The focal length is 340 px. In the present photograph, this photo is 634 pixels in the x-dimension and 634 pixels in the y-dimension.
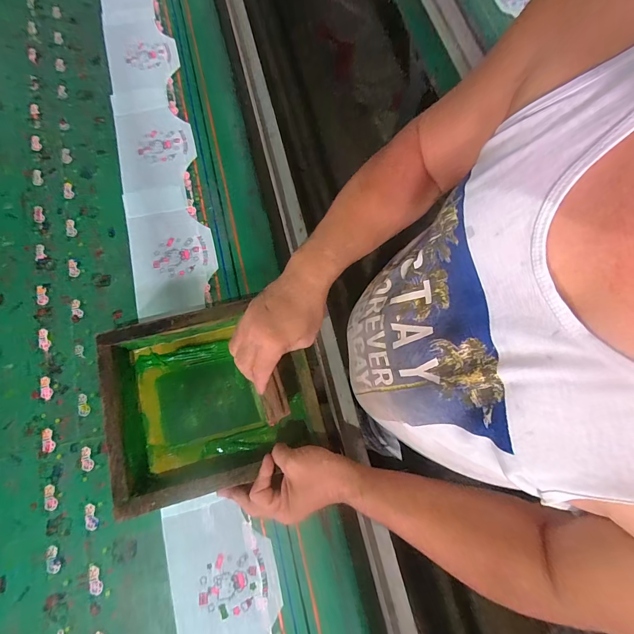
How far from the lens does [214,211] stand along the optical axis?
0.60 m

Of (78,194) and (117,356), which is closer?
(117,356)

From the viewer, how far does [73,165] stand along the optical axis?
0.61 metres

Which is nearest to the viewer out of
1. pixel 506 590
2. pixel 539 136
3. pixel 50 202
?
pixel 539 136

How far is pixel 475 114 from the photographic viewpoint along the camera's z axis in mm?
308

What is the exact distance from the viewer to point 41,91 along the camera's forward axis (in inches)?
25.87

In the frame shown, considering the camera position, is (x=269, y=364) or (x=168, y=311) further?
(x=168, y=311)

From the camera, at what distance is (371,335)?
1.316 feet

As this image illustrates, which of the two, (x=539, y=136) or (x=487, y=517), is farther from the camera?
(x=487, y=517)

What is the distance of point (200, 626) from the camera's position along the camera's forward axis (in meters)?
0.43

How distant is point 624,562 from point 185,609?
480 millimetres

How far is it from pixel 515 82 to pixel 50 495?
70.1 centimetres

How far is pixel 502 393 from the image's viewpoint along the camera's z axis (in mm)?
258

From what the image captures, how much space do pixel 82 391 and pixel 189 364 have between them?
162mm

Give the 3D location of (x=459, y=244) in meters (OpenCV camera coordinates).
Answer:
(0.120, -0.061, 0.287)

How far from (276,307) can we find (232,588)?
382 millimetres

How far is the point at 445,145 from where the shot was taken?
1.150 ft

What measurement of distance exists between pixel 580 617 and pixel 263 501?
31.4 centimetres

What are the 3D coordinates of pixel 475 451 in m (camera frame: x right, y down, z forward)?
(0.153, 0.130, 0.326)

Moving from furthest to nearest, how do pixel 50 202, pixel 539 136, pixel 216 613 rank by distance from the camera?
1. pixel 50 202
2. pixel 216 613
3. pixel 539 136

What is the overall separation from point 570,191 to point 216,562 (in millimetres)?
558

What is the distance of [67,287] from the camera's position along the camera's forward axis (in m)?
0.55

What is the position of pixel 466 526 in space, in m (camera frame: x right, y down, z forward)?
(0.156, 0.219, 0.353)
